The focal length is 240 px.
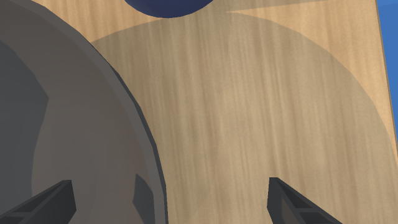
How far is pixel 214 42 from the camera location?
0.112 meters

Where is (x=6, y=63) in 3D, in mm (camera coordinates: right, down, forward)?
(-89, -23, 109)

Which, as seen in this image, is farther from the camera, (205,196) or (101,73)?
(205,196)

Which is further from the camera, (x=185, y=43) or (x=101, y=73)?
(x=185, y=43)

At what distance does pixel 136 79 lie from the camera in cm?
11.8

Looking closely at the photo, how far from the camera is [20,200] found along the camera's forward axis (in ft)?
0.399

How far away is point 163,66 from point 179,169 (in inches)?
1.99

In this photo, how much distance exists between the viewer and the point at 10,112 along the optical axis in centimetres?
12.2

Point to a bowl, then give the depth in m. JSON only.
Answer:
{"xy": [72, 123], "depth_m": 0.117}

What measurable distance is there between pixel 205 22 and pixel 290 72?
0.151 ft

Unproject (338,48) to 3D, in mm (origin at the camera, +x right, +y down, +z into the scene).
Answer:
(62, -28, 105)

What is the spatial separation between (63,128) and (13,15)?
2.13 inches

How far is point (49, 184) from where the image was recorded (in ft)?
0.392

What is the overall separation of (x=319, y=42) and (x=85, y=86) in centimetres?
10.6

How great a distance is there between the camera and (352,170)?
0.341 ft

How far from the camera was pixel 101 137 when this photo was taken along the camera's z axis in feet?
0.376

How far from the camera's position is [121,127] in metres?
0.103
